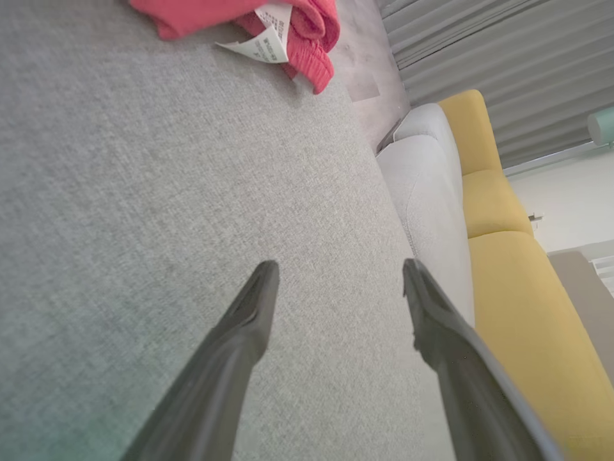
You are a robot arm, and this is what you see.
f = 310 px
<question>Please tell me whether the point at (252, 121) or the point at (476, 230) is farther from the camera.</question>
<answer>The point at (476, 230)</answer>
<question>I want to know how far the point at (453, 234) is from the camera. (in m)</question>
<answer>About 0.867 metres</answer>
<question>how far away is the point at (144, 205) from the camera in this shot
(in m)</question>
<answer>About 0.118 metres</answer>
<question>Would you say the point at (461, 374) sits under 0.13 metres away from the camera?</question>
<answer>Yes</answer>
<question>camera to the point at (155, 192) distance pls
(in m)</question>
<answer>About 0.122 metres</answer>
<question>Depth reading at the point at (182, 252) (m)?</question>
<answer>About 0.124 metres</answer>
